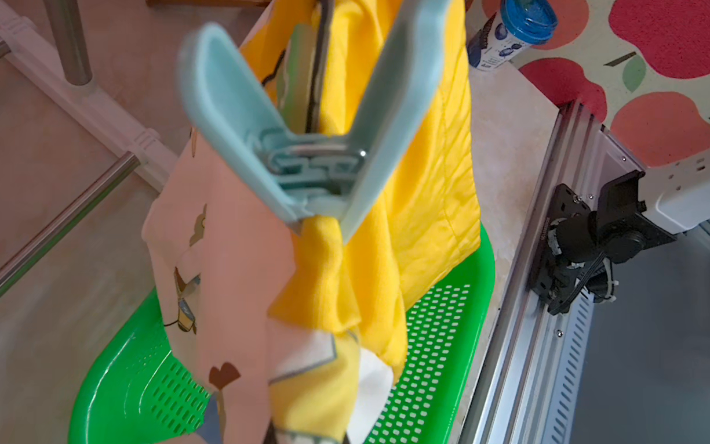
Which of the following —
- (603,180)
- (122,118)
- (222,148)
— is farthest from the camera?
(603,180)

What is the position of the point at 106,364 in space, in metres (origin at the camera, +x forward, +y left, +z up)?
(0.249, 0.167, -0.089)

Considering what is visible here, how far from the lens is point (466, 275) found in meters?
0.444

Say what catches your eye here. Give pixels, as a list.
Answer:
- jackets [405, 209]
- teal clothespin [310, 173]

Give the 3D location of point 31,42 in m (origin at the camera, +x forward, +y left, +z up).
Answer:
(0.323, 0.309, 0.160)

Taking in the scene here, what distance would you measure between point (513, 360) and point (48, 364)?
521 millimetres

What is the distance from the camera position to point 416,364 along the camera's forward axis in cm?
41.3

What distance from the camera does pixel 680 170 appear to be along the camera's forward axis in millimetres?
481

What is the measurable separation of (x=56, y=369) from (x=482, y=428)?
454 mm

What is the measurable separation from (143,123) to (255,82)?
1.304 ft

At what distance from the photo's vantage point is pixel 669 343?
0.710 meters

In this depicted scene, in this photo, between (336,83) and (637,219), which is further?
(637,219)

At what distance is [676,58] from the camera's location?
68.8 centimetres

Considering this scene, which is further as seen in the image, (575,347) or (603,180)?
(603,180)

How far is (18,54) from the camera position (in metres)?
0.325

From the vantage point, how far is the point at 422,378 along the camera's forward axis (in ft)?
1.305

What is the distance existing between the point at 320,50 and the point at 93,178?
37.6cm

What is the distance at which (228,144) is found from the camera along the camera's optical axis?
0.194 ft
